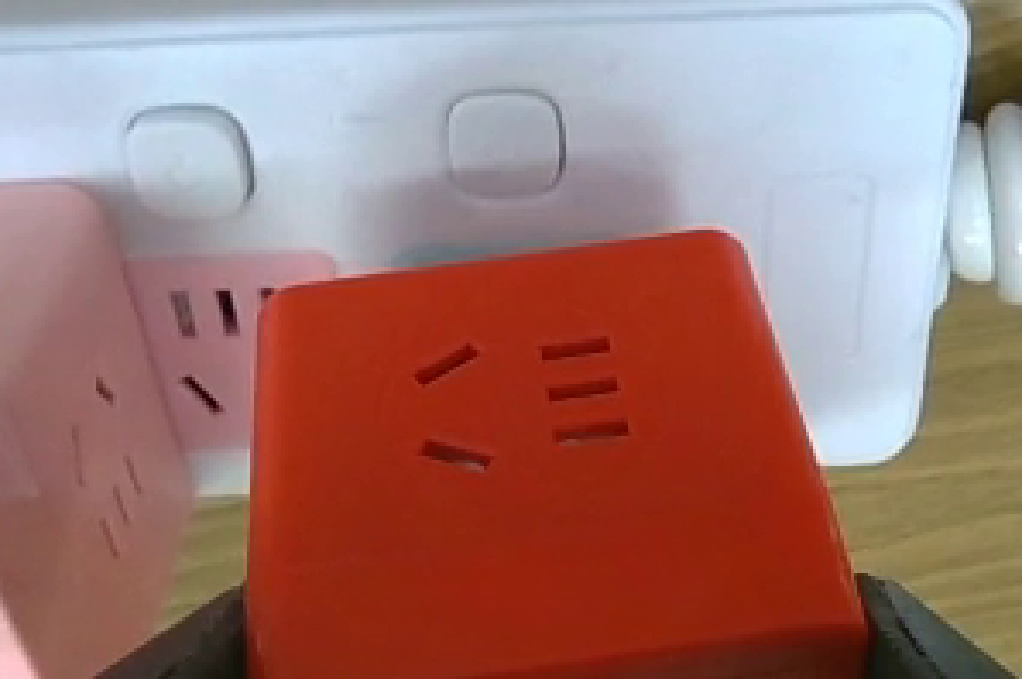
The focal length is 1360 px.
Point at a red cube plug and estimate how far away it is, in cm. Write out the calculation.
Location: (557, 629)
Edge pixels: (253, 635), (840, 552)
Apparent size = sqrt((840 - 253)^2 + (635 - 552)^2) = 593 px
True size ≈ 5.6 cm
Depth = focal length * true size / apparent size = 1360 * 5.6 / 593 = 12.8 cm
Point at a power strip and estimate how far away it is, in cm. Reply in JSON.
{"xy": [282, 114], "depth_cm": 17.8}
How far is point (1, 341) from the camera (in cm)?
15.6
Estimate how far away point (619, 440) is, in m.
0.14
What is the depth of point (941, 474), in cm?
26.0
